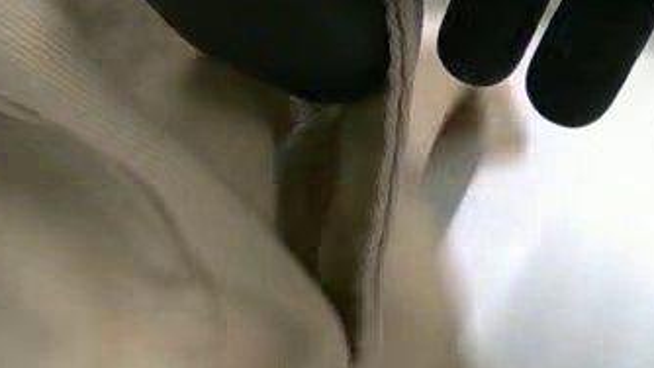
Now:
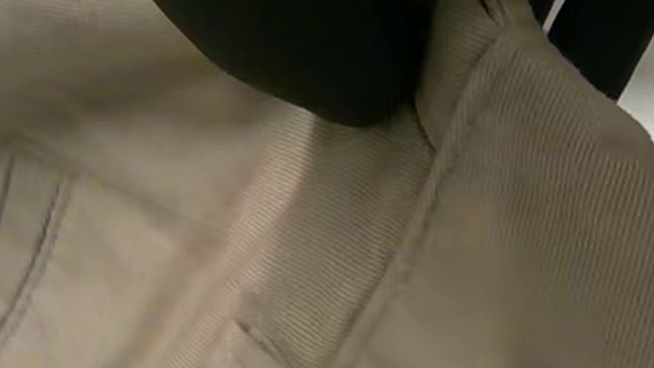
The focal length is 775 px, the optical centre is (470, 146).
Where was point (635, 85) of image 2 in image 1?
hidden
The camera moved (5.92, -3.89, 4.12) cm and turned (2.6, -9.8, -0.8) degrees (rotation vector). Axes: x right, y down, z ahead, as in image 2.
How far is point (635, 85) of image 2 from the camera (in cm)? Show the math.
Same point in image 1: hidden, so can't triangulate
Estimated depth ~ 64.0 cm
